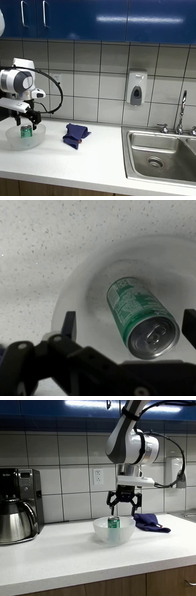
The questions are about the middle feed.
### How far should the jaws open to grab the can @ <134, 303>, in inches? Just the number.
2.1

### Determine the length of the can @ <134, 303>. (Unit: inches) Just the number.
4.2

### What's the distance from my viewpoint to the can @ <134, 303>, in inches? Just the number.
8.3

